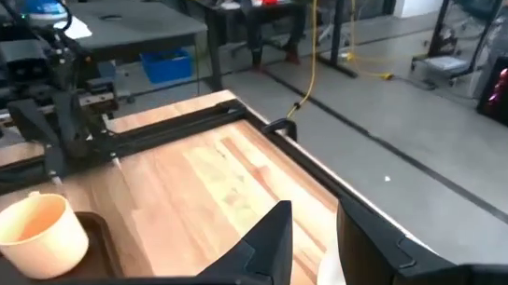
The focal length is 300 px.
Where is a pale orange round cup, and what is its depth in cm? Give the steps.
Position in the image: (38, 223)
Edge pixels: (17, 202), (60, 275)
Apparent size = √((60 − 17)² + (275 − 202)²) = 85 px
Real size ≈ 11.6 cm
Distance from the camera = focal length × real size ÷ apparent size = 300 × 11.6 ÷ 85 = 40.9 cm
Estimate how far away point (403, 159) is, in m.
2.08
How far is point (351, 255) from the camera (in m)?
0.08
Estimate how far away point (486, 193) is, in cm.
181.2
